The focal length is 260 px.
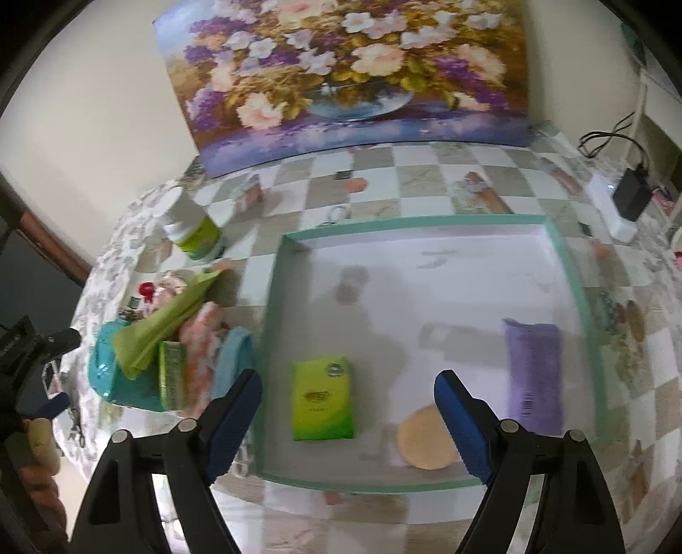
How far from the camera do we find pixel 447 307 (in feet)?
0.73

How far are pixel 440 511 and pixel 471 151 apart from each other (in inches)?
17.51

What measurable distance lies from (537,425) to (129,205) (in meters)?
0.94

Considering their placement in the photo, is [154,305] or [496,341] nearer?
[496,341]

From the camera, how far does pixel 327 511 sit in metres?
0.16

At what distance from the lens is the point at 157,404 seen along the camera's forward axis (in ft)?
0.71

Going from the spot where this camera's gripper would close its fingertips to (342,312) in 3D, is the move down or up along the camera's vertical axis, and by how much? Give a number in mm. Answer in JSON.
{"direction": "up", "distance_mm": 25}

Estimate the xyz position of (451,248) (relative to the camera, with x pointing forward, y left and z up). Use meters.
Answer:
(0.247, -0.107, 0.053)

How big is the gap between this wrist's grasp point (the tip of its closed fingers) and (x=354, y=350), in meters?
0.09

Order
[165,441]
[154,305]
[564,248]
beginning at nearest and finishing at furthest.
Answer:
[165,441] → [564,248] → [154,305]

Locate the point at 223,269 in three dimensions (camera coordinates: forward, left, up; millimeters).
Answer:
(305, 154, 38)

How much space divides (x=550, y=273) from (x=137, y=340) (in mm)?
413

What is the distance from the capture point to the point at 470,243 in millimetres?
245

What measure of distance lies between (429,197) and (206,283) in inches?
10.97

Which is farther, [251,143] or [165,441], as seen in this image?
[251,143]

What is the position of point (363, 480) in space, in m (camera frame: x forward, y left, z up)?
(0.171, -0.014, -0.142)

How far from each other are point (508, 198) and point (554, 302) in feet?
0.48

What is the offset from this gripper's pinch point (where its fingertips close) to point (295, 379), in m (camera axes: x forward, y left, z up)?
(0.068, 0.041, -0.026)

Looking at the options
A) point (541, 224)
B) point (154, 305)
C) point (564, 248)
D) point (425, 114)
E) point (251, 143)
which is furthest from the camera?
point (251, 143)

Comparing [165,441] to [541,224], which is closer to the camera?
[165,441]

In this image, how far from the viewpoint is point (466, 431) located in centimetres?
7.4

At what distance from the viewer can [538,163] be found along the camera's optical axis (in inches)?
11.29

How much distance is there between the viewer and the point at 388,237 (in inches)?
10.30

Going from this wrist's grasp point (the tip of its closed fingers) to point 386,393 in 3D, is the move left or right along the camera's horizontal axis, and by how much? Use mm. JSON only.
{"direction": "right", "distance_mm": 32}

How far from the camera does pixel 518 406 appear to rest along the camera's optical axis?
0.15 meters

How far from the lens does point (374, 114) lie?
32.9 cm

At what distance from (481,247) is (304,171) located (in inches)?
10.90
